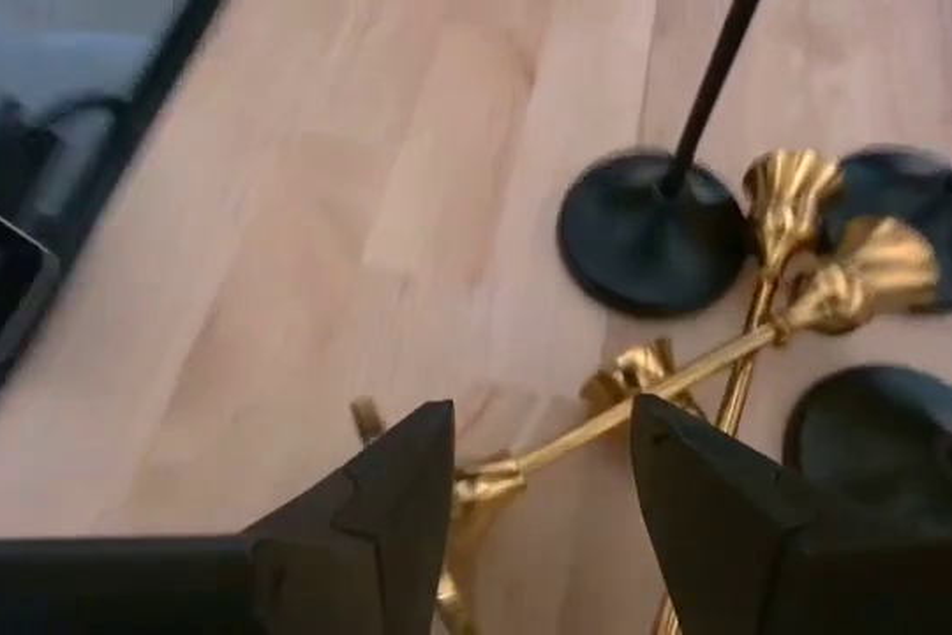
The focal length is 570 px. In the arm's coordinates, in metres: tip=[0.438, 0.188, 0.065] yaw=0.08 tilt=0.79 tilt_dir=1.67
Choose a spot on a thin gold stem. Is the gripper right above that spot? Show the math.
Thin gold stem: at (758, 337)
Going straight down, the gripper lands at: (536, 468)
Offset right in the picture ≈ 0.064 m
Offset up in the picture ≈ 0.034 m
Picture right, in the arm's axes = (cos(yaw), sin(yaw)) = (cos(0.08), sin(0.08)) = (0.997, 0.080)
Picture up, in the arm's axes = (-sin(yaw), cos(yaw)) = (-0.080, 0.997)
Move = offset right × picture right + offset up × picture up = 0.064 × (0.997, 0.080) + 0.034 × (-0.080, 0.997) = (0.061, 0.039) m
Target = tip + move = (0.438, 0.188) + (0.061, 0.039) = (0.499, 0.227) m
Distance to move = √(0.061² + 0.039²) = 0.072 m
Lined up (within 0.02 m)? 0.072 ≥ 0.02, so no
